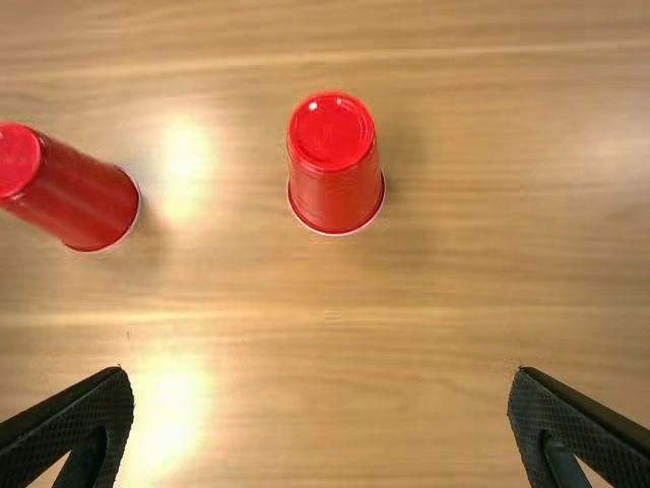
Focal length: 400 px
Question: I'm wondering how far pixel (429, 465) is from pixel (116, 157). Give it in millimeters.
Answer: approx. 424 mm

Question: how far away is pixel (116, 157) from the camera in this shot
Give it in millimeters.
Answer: approx. 414 mm

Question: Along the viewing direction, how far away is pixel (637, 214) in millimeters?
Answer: approx. 363 mm

